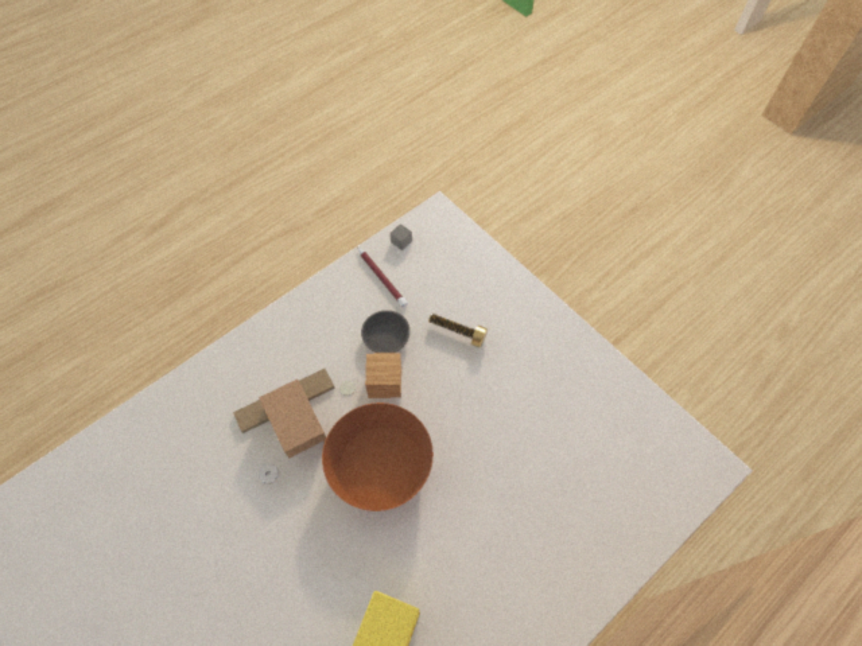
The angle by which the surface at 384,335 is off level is 0 deg.
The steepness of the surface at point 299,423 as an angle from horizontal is 8 deg.
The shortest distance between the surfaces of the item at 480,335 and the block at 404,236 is 129 mm.
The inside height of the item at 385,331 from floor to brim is 17 mm.
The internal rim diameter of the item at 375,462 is 133 mm.
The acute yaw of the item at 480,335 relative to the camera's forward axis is 66 deg.
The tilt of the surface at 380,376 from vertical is 90 deg.
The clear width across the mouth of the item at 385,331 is 64 mm.
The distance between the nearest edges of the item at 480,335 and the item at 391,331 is 28 mm.
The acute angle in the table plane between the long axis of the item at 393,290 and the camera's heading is 36 deg.
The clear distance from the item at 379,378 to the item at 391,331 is 12 mm.
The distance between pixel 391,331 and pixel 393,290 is 67 mm.
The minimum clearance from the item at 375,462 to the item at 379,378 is 32 mm.
